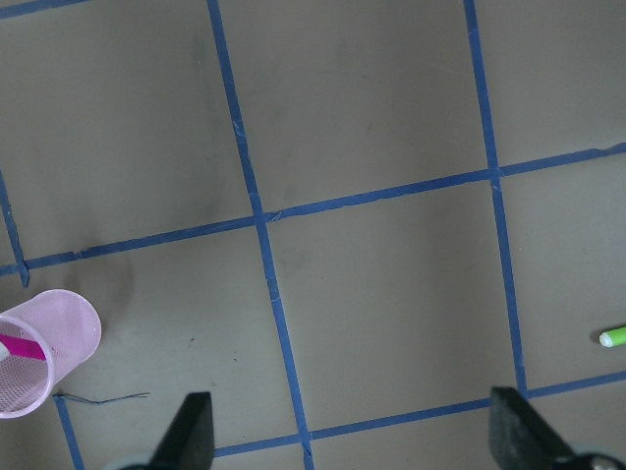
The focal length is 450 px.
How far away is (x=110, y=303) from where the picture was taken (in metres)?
0.468

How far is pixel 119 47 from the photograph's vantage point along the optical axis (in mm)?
431

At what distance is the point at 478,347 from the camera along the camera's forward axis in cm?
47.7

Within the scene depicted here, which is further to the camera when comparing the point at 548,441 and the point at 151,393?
the point at 151,393

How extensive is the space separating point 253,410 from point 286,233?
19.4 cm

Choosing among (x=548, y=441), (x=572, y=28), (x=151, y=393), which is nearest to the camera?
(x=548, y=441)

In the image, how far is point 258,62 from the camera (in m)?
0.434

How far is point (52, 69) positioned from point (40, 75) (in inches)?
0.51

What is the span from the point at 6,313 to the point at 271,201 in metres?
0.248

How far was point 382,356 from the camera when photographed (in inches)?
18.83

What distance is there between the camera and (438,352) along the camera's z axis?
47.8 cm

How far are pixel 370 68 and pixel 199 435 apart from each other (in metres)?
0.386

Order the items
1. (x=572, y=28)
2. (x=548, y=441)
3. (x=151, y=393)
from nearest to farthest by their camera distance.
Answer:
(x=548, y=441) → (x=572, y=28) → (x=151, y=393)

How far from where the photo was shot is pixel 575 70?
17.19 inches

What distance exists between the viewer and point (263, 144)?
1.461 feet

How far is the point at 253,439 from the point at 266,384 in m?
0.064

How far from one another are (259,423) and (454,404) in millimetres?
210

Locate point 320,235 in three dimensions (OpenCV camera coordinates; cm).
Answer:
(0.8, 0.1, 45.9)

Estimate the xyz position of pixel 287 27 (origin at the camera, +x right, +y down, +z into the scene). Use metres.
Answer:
(-0.024, -0.197, 0.430)

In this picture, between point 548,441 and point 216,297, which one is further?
point 216,297

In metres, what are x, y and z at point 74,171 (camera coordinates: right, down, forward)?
(-0.235, -0.062, 0.448)

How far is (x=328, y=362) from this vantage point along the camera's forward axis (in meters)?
0.479

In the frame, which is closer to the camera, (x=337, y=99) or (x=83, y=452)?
(x=337, y=99)
